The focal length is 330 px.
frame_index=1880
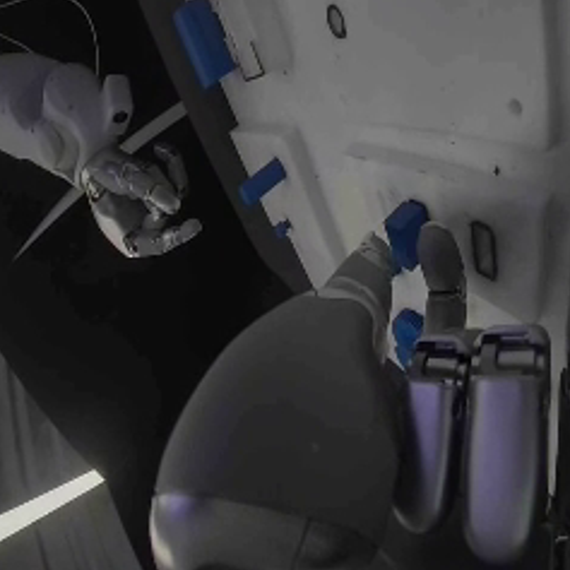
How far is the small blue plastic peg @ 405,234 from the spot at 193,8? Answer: I'd say 9.0 inches.
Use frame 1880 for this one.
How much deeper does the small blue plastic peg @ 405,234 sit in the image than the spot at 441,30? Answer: 2.1 inches behind.
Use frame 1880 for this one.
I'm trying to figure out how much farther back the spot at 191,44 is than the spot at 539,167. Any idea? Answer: Something like 6.5 inches.
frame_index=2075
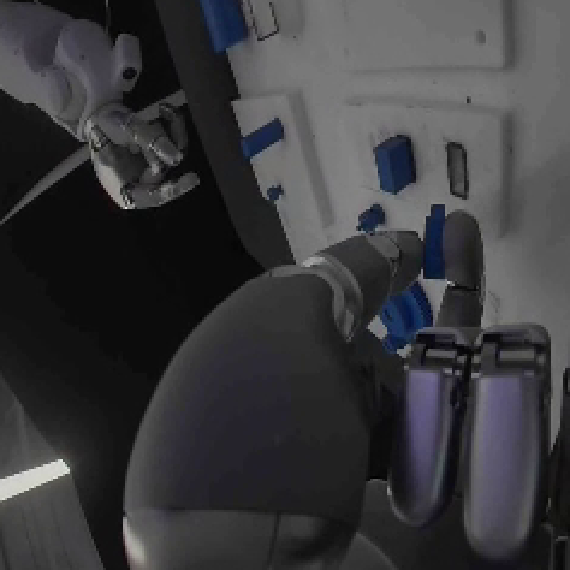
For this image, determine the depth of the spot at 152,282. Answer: Its depth is about 41.9 inches.
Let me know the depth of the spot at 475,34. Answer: Around 3.9 inches.
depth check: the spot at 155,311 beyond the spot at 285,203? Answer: yes
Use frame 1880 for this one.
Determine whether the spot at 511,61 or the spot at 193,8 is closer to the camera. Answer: The spot at 511,61 is the nearer one.
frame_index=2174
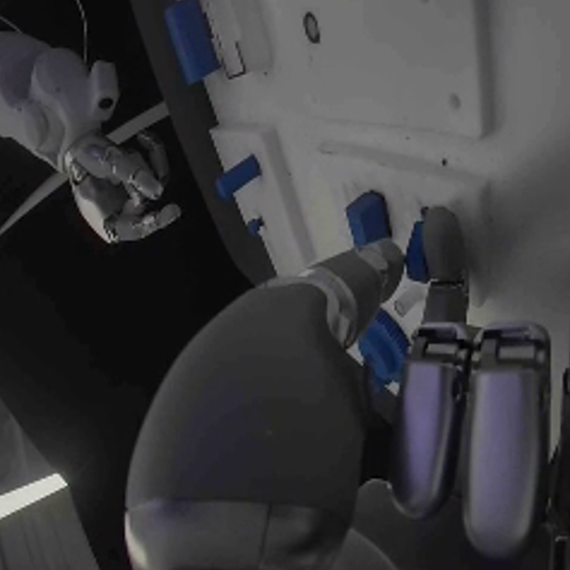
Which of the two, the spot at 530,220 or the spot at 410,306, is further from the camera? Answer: The spot at 410,306 is further away.
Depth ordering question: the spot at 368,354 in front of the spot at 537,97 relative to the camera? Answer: no
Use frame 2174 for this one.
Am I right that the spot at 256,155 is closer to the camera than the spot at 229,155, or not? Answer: yes
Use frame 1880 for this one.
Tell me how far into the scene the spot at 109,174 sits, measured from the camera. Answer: About 13.4 inches.
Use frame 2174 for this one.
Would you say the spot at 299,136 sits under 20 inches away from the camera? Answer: yes
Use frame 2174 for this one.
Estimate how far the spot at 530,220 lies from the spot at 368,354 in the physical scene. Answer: Approximately 6.7 inches.
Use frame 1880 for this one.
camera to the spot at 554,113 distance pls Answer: It's roughly 2.5 inches from the lens.
